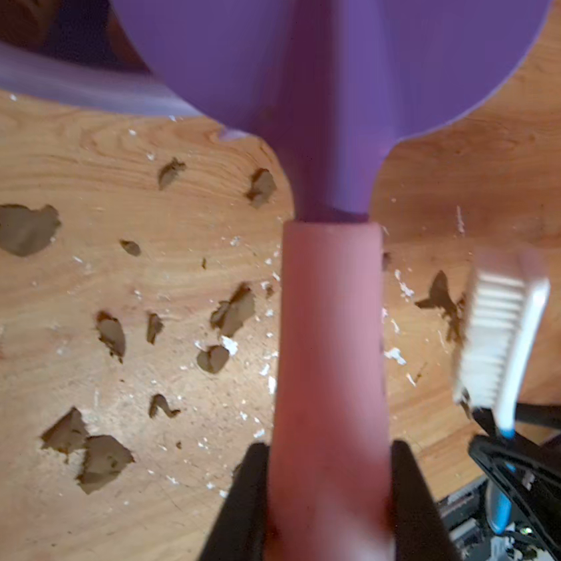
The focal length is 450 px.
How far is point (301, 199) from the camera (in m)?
0.078
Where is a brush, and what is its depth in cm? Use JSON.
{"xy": [508, 289], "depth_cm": 20.0}
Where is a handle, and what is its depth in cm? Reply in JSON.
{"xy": [330, 536], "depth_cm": 6.3}
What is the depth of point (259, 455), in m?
0.074
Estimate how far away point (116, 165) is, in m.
0.283
